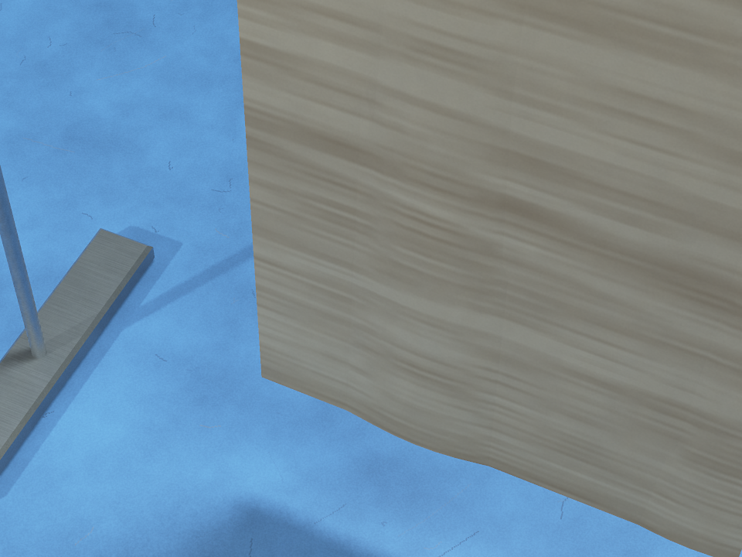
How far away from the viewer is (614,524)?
0.673m

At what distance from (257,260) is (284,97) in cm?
8.9

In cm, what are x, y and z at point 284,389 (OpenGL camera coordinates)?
(-4.1, -5.2, -71.8)

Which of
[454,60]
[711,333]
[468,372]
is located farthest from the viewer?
[468,372]

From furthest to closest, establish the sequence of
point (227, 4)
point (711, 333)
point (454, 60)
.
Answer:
point (227, 4) > point (711, 333) > point (454, 60)

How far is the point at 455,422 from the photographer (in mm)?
587

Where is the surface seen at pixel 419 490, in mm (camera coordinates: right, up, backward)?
(21, -94, -683)

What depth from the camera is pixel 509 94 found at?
458 mm

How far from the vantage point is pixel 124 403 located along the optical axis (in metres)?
0.712

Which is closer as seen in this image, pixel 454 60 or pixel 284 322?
pixel 454 60

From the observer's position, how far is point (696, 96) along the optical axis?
429 millimetres

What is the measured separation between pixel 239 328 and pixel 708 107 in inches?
14.02

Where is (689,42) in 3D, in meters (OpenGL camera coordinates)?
(0.086, 0.064, -0.417)

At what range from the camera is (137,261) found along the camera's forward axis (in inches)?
29.62

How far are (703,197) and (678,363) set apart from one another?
0.076m

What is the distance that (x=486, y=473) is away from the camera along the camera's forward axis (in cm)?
68.9

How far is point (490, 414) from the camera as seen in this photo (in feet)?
1.890

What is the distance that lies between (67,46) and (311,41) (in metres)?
0.422

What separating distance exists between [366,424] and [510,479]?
71 millimetres

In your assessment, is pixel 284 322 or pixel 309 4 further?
pixel 284 322

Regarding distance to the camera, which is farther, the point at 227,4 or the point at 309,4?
the point at 227,4

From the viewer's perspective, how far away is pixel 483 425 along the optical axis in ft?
1.911

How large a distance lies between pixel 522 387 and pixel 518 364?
12mm
